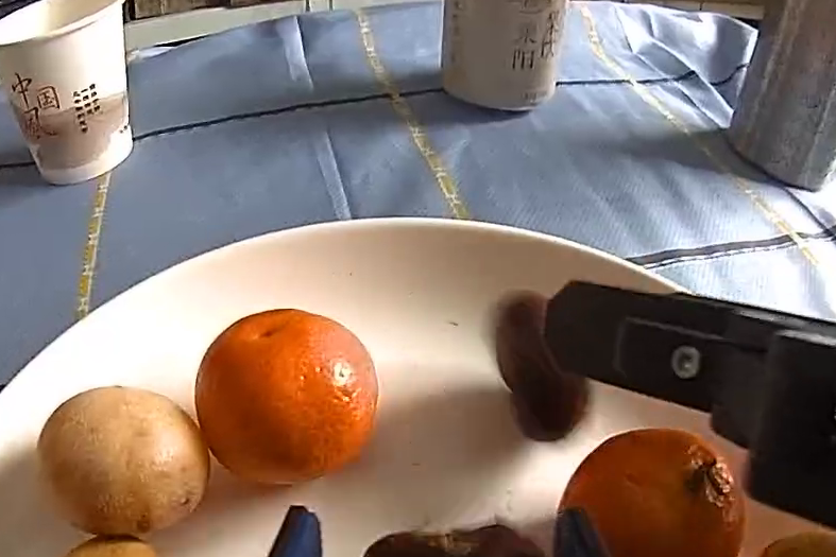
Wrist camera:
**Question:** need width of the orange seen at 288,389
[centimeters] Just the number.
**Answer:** 4.5

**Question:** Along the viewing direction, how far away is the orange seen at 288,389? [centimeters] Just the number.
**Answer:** 14.7

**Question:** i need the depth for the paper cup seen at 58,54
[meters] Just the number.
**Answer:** 0.227

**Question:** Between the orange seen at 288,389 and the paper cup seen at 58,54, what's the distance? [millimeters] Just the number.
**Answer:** 208

